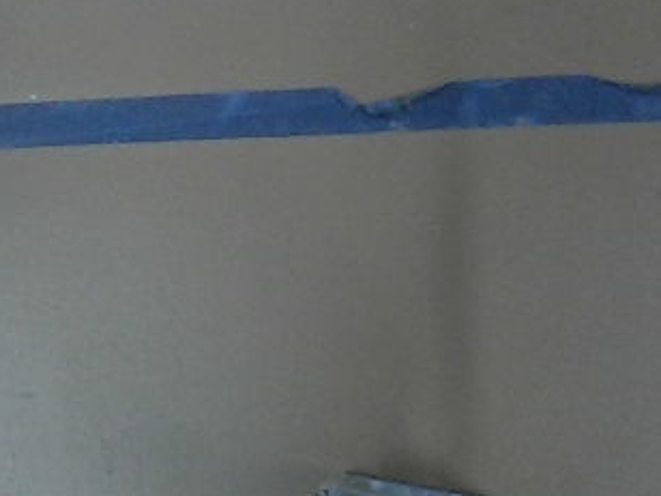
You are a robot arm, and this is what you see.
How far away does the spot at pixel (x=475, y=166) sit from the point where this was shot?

That's 20.8 centimeters.

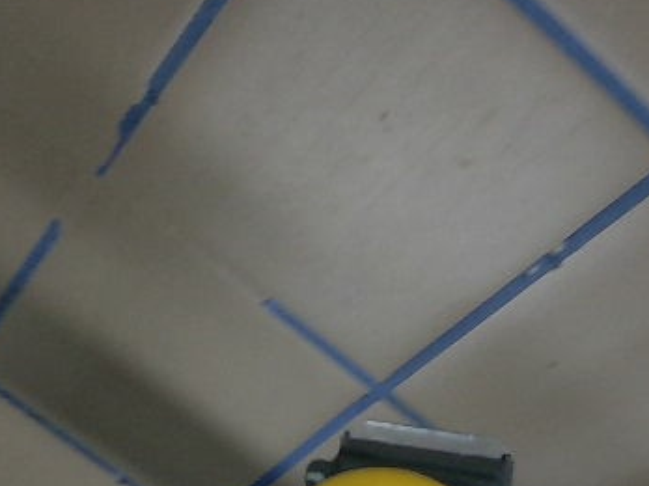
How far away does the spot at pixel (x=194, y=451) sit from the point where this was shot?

That's 67.1 centimeters.

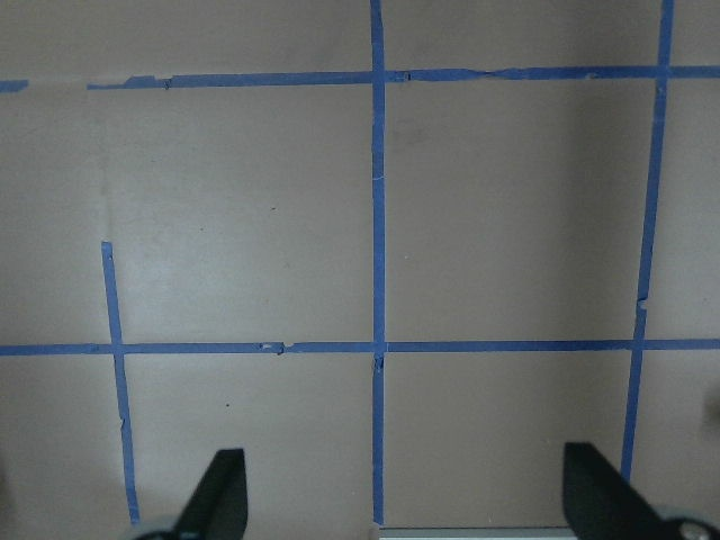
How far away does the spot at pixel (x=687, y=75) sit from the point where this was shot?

That's 43.6 centimeters.

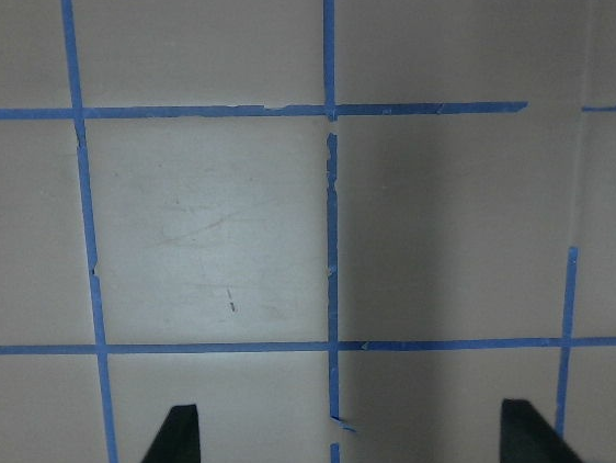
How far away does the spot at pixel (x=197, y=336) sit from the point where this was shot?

That's 52.6 centimeters.

